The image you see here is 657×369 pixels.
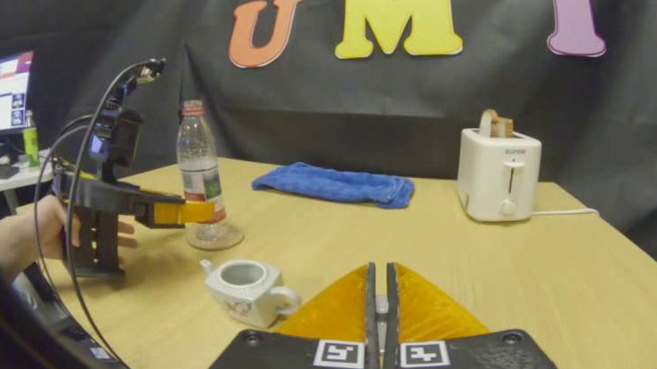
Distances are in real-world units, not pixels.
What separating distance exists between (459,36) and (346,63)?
0.320 metres

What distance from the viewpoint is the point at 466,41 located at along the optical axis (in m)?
0.524

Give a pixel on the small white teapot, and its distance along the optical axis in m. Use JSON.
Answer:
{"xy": [248, 291], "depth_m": 0.220}

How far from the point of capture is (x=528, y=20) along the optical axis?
407 mm

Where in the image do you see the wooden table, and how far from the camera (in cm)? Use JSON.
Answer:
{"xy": [524, 275], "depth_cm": 27.0}

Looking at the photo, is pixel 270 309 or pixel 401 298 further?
pixel 270 309

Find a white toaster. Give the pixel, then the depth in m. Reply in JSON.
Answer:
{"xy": [498, 172], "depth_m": 0.396}

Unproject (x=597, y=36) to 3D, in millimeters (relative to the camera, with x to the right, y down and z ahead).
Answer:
(569, -340, 313)

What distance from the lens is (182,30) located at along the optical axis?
98.1 cm

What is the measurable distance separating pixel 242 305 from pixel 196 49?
1.188 m

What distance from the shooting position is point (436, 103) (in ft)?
2.015

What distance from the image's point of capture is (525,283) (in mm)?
254

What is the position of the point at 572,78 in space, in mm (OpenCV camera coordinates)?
(526, -244, 402)

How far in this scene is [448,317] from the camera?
0.092 m

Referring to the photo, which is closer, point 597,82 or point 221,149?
point 597,82

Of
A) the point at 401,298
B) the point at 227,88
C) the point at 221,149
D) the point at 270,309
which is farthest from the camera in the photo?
the point at 221,149

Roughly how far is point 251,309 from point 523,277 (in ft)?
0.973

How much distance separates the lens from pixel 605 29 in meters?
0.292

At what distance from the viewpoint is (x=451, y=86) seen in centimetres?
58.0

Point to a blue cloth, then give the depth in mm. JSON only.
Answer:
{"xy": [337, 184], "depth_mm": 643}

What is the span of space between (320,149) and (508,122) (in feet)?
1.750
